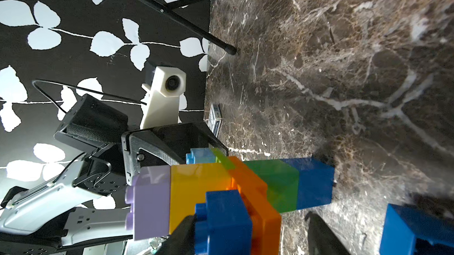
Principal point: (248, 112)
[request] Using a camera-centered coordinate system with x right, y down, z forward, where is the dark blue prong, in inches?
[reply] (-0.4, 1.7, 3.1)
